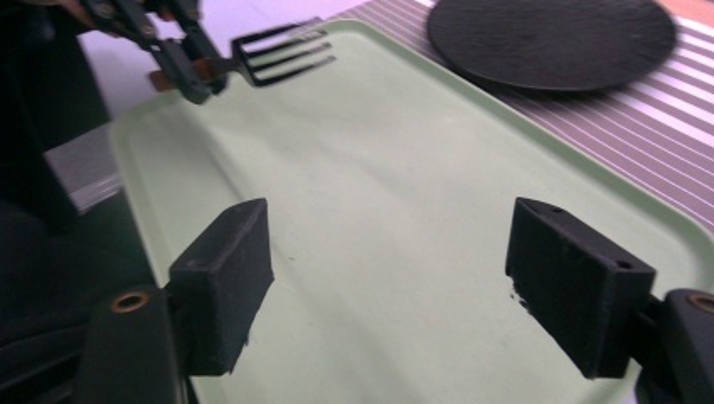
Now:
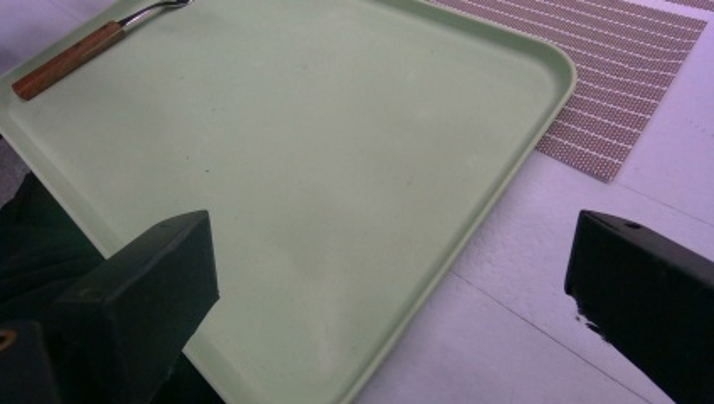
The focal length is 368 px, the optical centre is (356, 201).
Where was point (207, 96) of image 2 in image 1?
[307, 174]
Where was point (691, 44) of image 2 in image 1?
out of view
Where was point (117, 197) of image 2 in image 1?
hidden
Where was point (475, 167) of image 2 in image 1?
hidden
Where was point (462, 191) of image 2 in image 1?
[564, 372]
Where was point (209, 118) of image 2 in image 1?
[304, 199]
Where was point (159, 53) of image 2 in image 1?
[271, 115]
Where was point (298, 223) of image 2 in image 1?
[374, 351]
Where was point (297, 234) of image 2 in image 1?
[369, 365]
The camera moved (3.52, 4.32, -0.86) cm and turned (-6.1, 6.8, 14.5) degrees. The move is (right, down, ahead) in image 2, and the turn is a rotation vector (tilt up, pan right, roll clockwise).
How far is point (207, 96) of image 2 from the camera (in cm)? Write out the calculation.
Match in image 1: (307, 174)
Lens distortion: small
With the camera's turn undone = (307, 174) rotated by (6.1, -6.8, -14.5) degrees = (251, 153)
Parallax in y = 153 - 96 = 57 px
Pixels from centre = 153 - 201 = -48 px
Depth = (focal length · move down - pixels from centre · move ahead) / parallax = (368 · 4.32 - (-48) · (-0.86)) / 57 = (1589.76 - 41.28) / 57 = 1548.48 / 57 = 27.2 cm
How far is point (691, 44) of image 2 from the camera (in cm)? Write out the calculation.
Match in image 1: out of view, so can't triangulate
Estimated depth ≈ 23.0 cm
